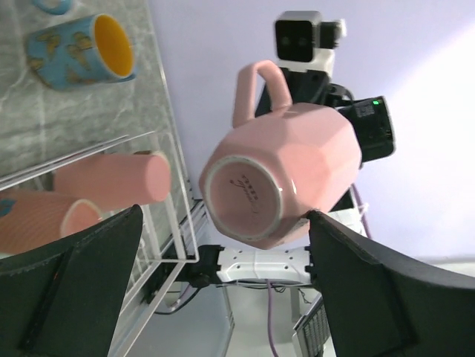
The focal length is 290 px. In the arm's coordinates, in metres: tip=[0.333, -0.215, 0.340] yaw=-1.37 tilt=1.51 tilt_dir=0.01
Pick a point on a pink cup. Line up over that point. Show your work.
Pink cup: at (117, 181)
Where the gripper would land: (224, 214)
Offset right in the image ~ 0.121 m (measured parallel to the ground, though from here the point appears left of the landing spot)
Offset up in the image ~ 0.108 m
Image right, in the arm's axes = (cos(yaw), sin(yaw)) = (cos(-1.37), sin(-1.37)) = (0.199, -0.980)
Image up, in the arm's axes = (-sin(yaw), cos(yaw)) = (0.980, 0.199)
Move = offset right * image right + offset up * image up = 0.121 * (0.199, -0.980) + 0.108 * (0.980, 0.199) = (0.130, -0.097) m
New position = tip + move = (0.333, -0.215) + (0.130, -0.097) = (0.463, -0.312) m
Distance to move = sqrt(0.130**2 + (-0.097)**2) = 0.162 m
Already lined up (within 0.02 m)? 0.162 >= 0.02, so no
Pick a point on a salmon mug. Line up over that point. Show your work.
Salmon mug: at (286, 163)
Where the gripper would land: (224, 214)
Offset right in the image ~ -0.012 m (measured parallel to the ground, though from here the point appears right of the landing spot)
Offset up in the image ~ 0.019 m
Image right, in the arm's axes = (cos(yaw), sin(yaw)) = (cos(-1.37), sin(-1.37)) = (0.199, -0.980)
Image up, in the arm's axes = (-sin(yaw), cos(yaw)) = (0.980, 0.199)
Move = offset right * image right + offset up * image up = -0.012 * (0.199, -0.980) + 0.019 * (0.980, 0.199) = (0.016, 0.016) m
New position = tip + move = (0.333, -0.215) + (0.016, 0.016) = (0.349, -0.199) m
Distance to move = sqrt(0.016**2 + 0.016**2) = 0.023 m
Already lined up (within 0.02 m)? 0.023 >= 0.02, so no
